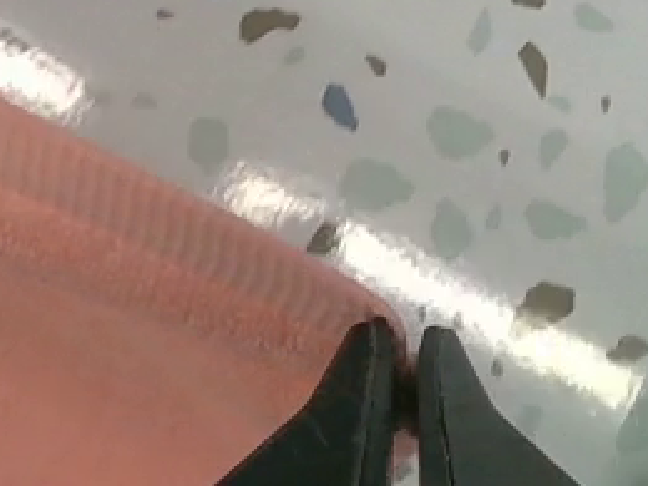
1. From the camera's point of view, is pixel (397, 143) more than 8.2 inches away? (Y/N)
Y
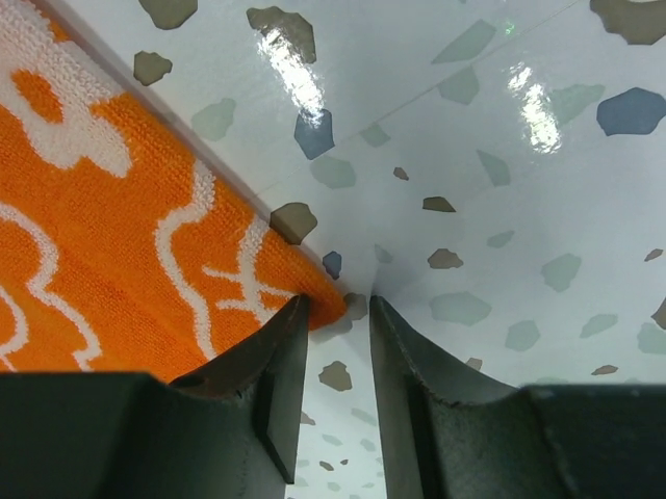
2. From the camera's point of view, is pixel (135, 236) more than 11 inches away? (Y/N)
N
